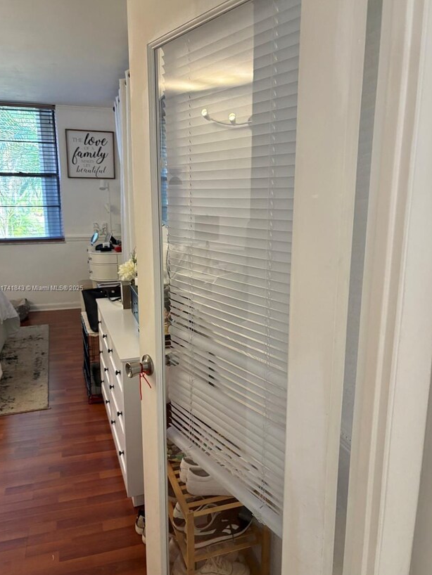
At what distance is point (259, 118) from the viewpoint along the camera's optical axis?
33.1 inches

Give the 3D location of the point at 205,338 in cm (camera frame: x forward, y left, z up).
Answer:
(110, 3, -13)

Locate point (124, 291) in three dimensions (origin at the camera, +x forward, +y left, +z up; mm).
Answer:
(2677, 544, -23)

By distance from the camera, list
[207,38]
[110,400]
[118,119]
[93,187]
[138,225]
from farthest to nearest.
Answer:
[93,187], [118,119], [110,400], [138,225], [207,38]

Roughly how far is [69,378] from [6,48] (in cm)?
253

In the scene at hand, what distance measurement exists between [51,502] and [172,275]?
1.58m

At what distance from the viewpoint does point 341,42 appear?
59 centimetres

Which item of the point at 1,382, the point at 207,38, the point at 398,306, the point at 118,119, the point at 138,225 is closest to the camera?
the point at 398,306

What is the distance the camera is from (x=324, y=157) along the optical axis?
2.08 ft

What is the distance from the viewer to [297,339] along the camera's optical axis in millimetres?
722

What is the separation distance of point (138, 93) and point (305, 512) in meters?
1.02

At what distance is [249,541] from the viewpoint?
3.54ft

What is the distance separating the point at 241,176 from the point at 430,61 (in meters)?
0.42

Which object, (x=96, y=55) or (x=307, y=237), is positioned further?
(x=96, y=55)

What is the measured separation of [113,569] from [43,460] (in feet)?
2.98

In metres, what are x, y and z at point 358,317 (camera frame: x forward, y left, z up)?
(0.68, -0.21, -0.05)

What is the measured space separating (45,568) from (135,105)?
1750 millimetres

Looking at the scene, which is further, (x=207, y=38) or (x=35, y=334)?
(x=35, y=334)

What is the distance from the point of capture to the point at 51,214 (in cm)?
546

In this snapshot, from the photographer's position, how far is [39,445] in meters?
2.62

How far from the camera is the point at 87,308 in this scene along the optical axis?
3.08m

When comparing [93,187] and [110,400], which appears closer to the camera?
[110,400]

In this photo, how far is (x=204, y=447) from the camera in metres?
1.15
